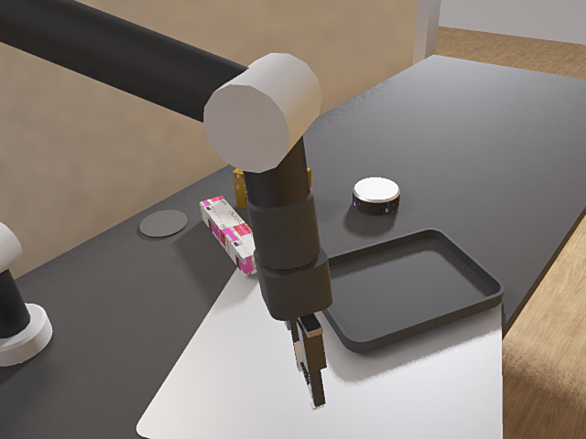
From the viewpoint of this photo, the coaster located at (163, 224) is 0.918 m away.
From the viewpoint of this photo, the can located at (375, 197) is 0.903 m away.
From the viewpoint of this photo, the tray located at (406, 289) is 0.748 m away.
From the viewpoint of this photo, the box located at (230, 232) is 0.828 m away.
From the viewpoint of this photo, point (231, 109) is 0.358 m away.
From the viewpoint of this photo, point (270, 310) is 0.445 m away.
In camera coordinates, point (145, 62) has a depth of 0.374 m.
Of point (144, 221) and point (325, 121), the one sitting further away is point (325, 121).
